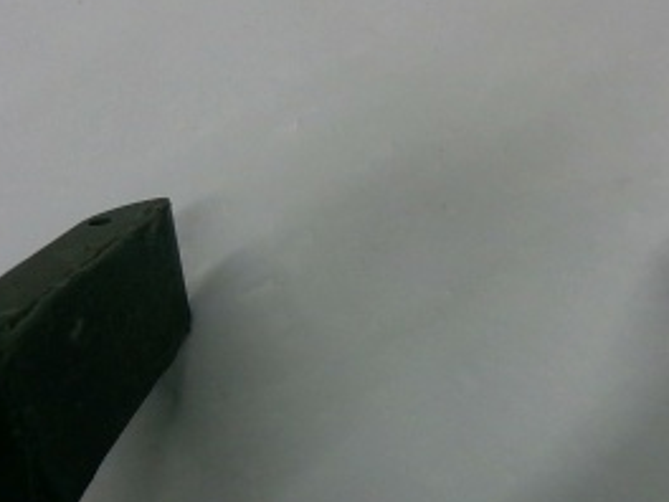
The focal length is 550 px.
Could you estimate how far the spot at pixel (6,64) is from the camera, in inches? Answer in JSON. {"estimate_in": 5}
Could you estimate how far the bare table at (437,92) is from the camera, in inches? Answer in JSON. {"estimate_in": 5}
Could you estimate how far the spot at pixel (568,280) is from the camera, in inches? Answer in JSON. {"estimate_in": 4}
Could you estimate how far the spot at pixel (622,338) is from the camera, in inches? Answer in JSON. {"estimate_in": 4}
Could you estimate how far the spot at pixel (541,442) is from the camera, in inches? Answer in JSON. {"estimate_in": 4}
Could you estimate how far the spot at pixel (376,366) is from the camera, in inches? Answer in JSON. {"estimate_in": 4}
